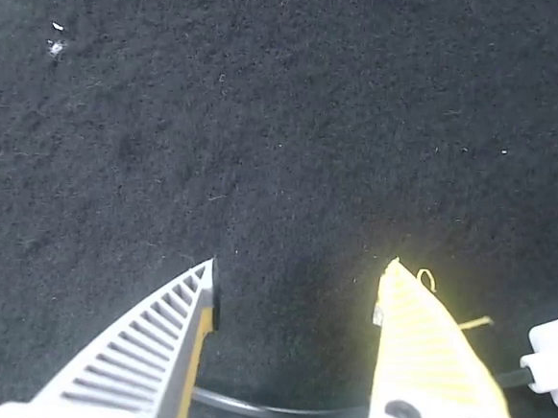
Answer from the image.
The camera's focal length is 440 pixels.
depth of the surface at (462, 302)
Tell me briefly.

Somewhere near 15.8 cm.

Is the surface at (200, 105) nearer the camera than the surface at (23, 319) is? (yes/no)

no

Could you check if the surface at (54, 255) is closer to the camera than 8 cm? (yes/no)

no

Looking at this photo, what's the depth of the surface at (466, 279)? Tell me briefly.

16.1 cm or so.

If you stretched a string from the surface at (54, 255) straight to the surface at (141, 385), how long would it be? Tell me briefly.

approx 10.7 cm

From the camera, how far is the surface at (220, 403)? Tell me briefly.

14.8 cm or so.

